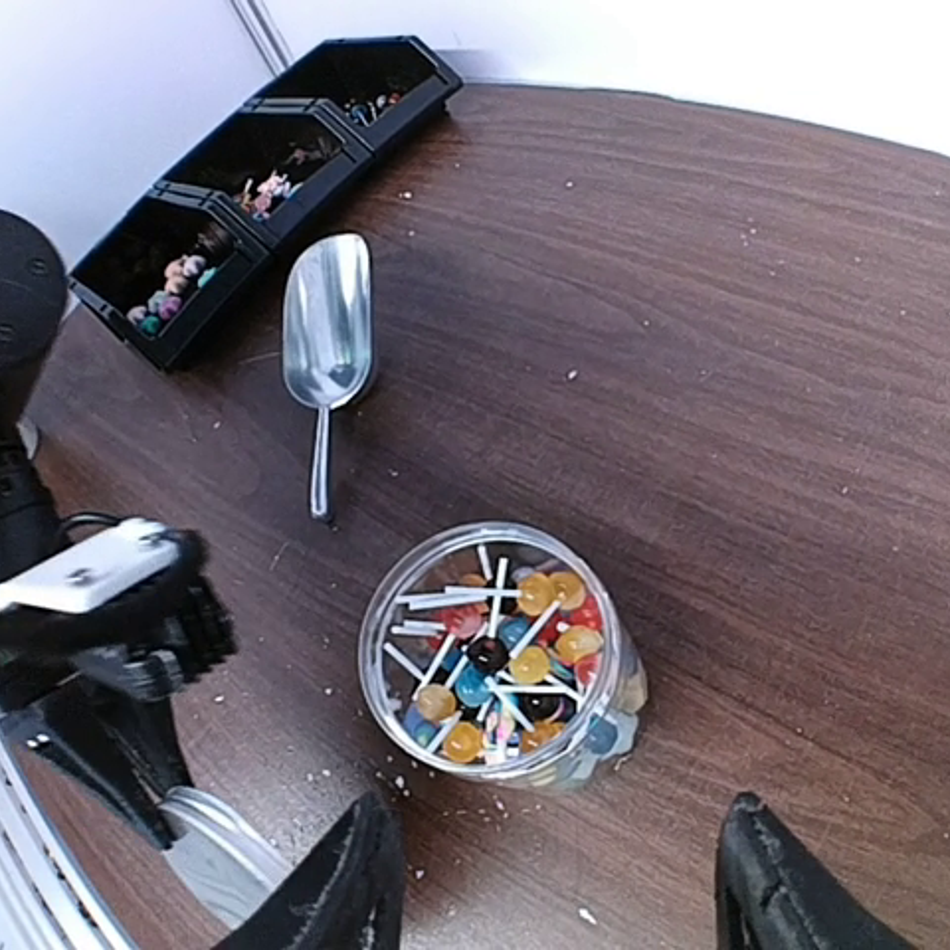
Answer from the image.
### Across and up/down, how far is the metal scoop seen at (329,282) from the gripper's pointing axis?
5.3 in to the left, then 1.5 in up

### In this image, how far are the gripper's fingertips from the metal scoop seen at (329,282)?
14.3 in

